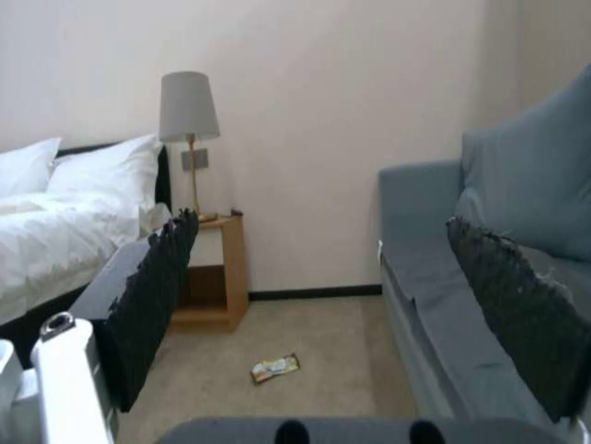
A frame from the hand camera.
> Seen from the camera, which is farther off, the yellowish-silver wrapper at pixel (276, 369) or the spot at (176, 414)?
The yellowish-silver wrapper at pixel (276, 369).
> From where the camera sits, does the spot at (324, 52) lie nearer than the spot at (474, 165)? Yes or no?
No.
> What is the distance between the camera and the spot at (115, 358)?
8 centimetres.
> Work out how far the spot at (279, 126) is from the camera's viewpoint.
181 centimetres.
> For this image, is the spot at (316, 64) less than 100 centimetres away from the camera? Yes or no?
No.
